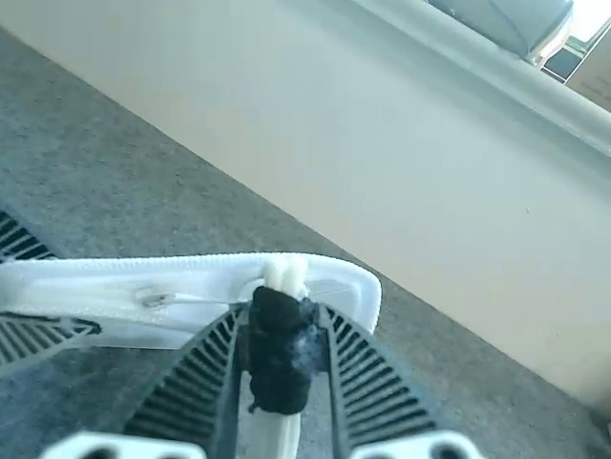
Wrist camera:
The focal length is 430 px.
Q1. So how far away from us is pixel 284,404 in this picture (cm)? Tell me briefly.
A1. Approximately 12.1 cm.

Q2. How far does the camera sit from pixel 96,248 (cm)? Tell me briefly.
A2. Roughly 35.9 cm.

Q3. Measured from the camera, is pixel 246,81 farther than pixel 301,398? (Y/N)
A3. Y

